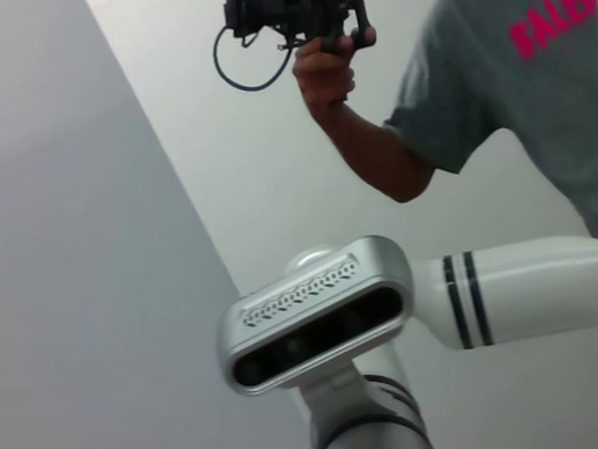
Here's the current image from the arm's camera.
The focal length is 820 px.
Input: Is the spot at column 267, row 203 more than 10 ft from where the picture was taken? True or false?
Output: false
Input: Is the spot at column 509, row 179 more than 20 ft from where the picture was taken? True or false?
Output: false
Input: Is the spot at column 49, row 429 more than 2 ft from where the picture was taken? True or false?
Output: true
